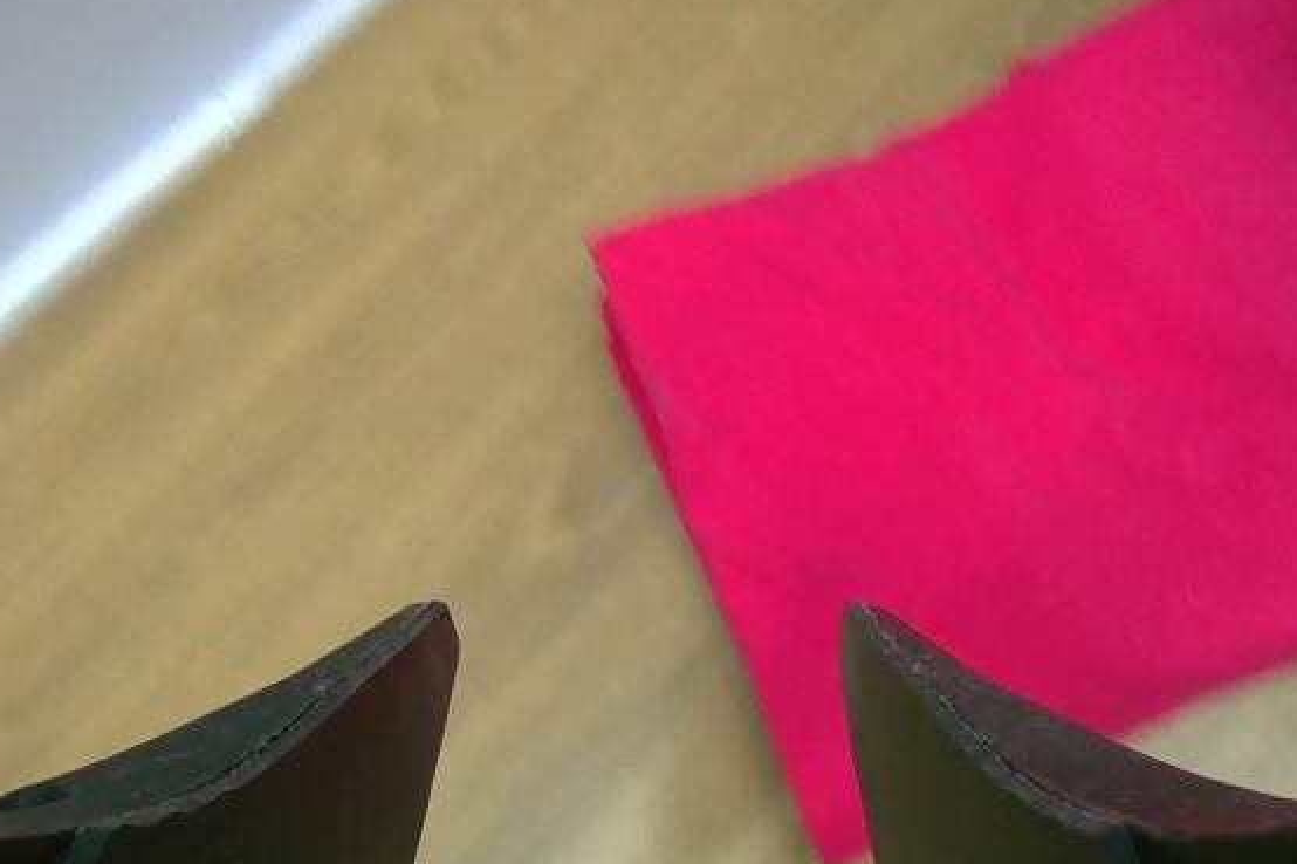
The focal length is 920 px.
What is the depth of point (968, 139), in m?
0.329
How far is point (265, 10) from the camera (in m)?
0.391
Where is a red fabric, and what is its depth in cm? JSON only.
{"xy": [1052, 378], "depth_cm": 30.2}
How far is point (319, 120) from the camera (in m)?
0.384
